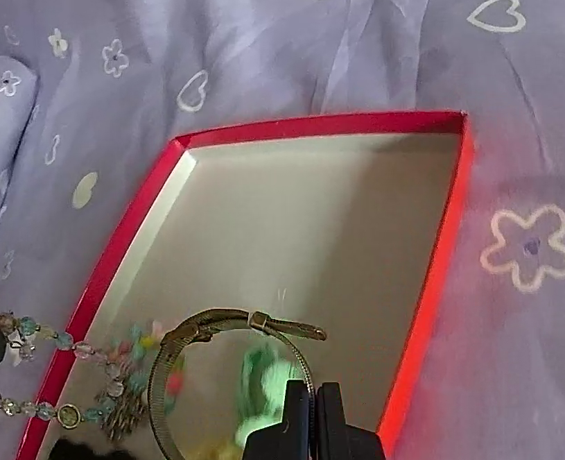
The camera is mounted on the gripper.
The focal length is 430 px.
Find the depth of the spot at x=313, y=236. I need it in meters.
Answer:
About 0.223m
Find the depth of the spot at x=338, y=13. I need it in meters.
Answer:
About 0.289m
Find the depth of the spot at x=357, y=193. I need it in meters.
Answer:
About 0.224m
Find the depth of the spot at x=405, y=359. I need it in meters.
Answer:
About 0.134m
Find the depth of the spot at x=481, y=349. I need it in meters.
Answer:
About 0.146m
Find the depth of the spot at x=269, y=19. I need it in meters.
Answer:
About 0.314m
